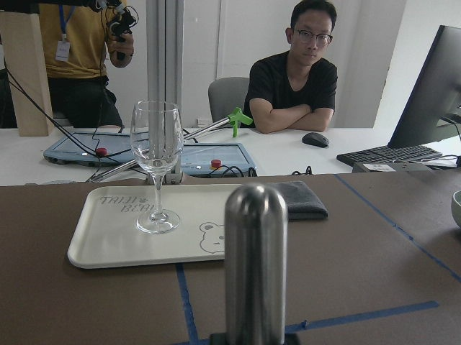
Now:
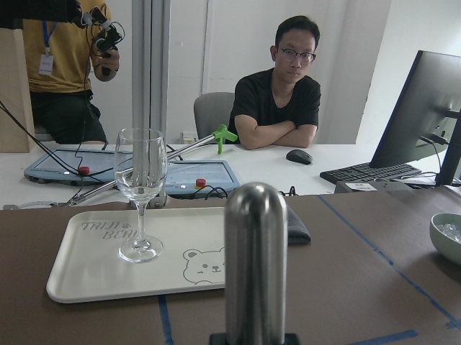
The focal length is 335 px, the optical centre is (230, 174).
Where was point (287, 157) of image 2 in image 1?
[303, 140]
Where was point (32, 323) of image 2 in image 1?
[54, 287]
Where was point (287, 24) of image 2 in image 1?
[302, 5]
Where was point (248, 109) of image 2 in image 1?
[263, 92]
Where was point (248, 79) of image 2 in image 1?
[263, 62]
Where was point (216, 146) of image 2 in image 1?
[231, 130]
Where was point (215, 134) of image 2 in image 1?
[229, 117]
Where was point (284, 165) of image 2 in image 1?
[300, 148]
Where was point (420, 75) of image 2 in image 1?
[442, 49]
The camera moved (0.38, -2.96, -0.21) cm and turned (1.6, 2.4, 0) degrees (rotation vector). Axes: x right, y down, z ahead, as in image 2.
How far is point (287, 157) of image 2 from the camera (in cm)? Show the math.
In image 1: (303, 140)
Lens distortion: small
Corrected for the turn = (303, 140) rotated by (-1.6, -2.4, 0) degrees = (288, 150)
Disparity in y = 150 − 157 = -7 px, too small to triangulate
Depth ≈ 134.0 cm
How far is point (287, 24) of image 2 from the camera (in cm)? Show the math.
In image 1: (302, 5)
Lens distortion: small
Corrected for the turn = (302, 5) rotated by (-1.6, -2.4, 0) degrees = (287, 18)
Disparity in y = 18 − 24 = -6 px, too small to triangulate
Depth ≈ 137.5 cm
